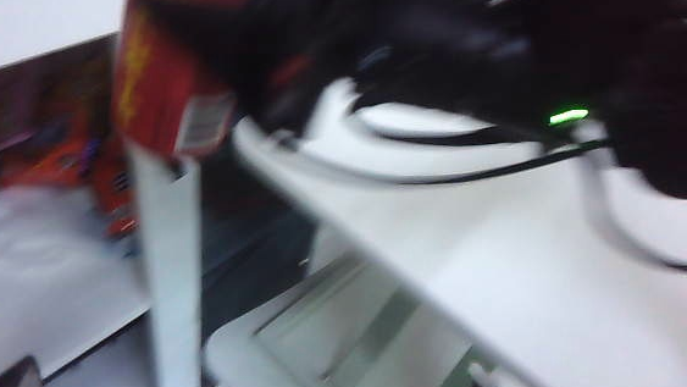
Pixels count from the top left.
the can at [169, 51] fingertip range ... 6.8 in.
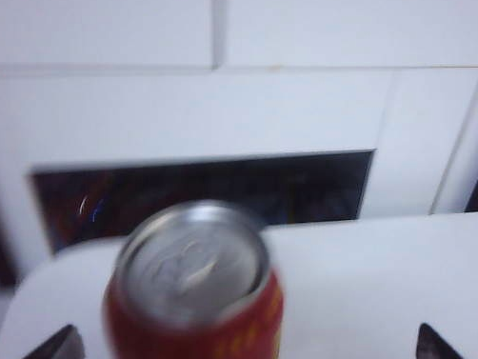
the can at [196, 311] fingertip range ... 1.8 in.
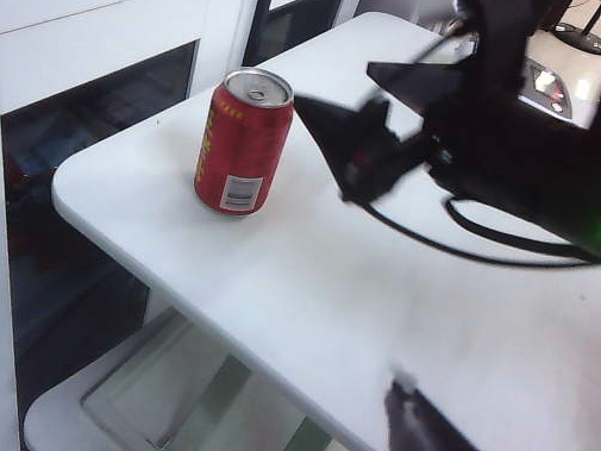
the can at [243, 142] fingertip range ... 12.3 in.
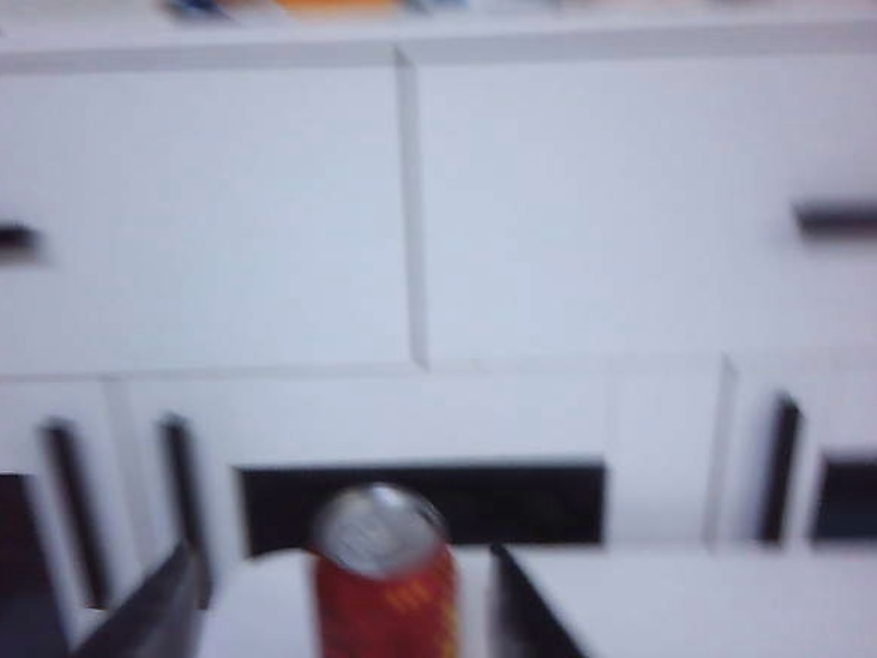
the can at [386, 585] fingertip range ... 7.5 in.
